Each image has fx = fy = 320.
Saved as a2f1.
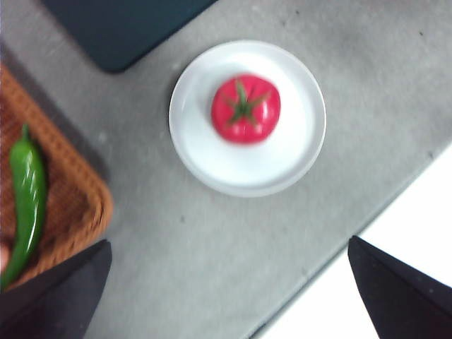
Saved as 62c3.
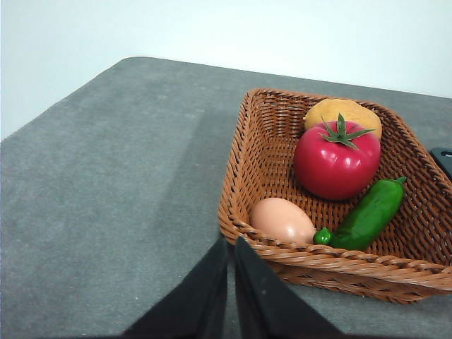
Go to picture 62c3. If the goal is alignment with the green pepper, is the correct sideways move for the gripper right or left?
Right
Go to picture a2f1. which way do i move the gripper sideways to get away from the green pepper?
Right
